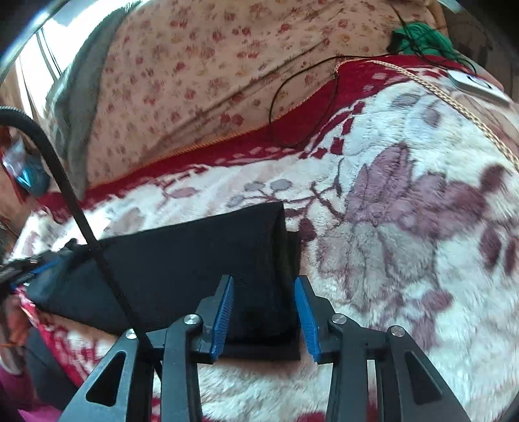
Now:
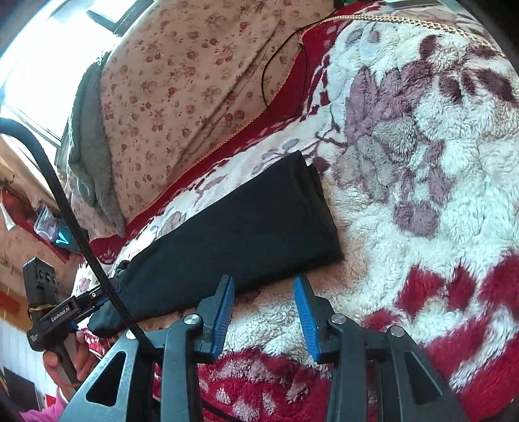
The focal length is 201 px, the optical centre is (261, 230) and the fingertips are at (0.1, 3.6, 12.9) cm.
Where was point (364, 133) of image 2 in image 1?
[369, 219]
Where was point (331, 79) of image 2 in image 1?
[355, 130]
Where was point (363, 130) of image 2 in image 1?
[369, 216]
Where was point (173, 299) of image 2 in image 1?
[116, 317]
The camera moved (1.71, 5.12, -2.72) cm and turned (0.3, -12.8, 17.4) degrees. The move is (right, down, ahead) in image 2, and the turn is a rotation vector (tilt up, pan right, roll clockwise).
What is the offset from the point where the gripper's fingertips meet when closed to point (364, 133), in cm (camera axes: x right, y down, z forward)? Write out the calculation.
Same point in image 1: (369, 219)
Lens distortion: too large to triangulate
Depth by eye ≈ 15.3 cm
Right of the camera ≈ 9.6 cm
Down from the camera ≈ -9.0 cm
From the fingertips = (right, down, depth) − fingertips = (9.6, -9.0, 15.3) − (0.1, 3.6, 12.9) = (9.5, -12.6, 2.4) cm
Between the fingers? no
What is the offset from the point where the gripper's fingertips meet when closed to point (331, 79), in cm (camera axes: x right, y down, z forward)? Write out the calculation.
Same point in image 1: (355, 130)
Lens distortion: too large to triangulate
Depth by eye ≈ 19.5 cm
Right of the camera ≈ 9.2 cm
Down from the camera ≈ -19.8 cm
From the fingertips = (right, down, depth) − fingertips = (9.2, -19.8, 19.5) − (0.1, 3.6, 12.9) = (9.1, -23.4, 6.6) cm
Between the fingers? no
